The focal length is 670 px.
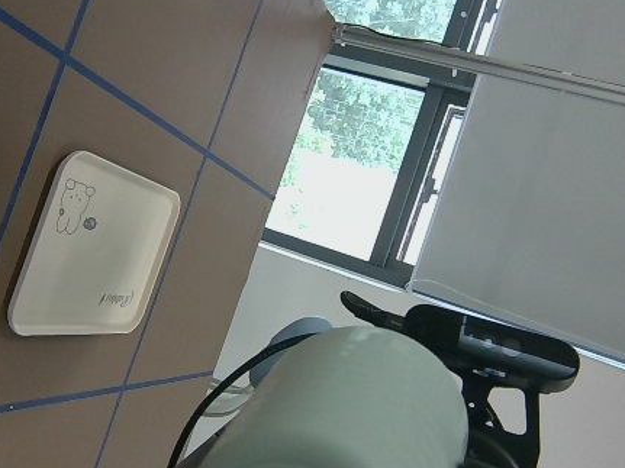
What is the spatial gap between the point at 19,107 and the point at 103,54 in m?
0.136

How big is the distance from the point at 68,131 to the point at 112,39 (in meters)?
0.117

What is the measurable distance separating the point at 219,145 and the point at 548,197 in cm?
168.3

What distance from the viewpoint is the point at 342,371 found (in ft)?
0.691

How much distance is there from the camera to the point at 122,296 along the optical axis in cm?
95.3

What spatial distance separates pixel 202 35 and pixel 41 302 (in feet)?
1.405

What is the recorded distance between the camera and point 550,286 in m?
2.430

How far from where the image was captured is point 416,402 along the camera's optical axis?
21.4 centimetres

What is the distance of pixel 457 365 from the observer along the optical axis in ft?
1.152

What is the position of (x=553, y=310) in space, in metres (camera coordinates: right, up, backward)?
(0.842, -0.270, -2.419)

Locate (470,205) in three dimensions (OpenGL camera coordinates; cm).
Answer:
(58.3, 10.7, -253.9)

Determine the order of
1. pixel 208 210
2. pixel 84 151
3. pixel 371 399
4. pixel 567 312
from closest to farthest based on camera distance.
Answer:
pixel 371 399 → pixel 84 151 → pixel 208 210 → pixel 567 312

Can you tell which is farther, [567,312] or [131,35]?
[567,312]

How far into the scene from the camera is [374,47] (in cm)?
143.0

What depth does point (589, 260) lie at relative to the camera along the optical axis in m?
2.403

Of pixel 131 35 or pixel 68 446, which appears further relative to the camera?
pixel 68 446

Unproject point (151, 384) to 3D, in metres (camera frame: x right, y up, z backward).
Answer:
(-0.277, -0.260, -1.143)

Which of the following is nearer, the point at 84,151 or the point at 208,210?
the point at 84,151

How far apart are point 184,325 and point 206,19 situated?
54.1 cm

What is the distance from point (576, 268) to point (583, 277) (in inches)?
1.48

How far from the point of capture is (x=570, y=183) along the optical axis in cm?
244.5

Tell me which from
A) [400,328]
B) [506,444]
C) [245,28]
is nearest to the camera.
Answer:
[506,444]

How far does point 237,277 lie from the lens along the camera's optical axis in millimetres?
1377
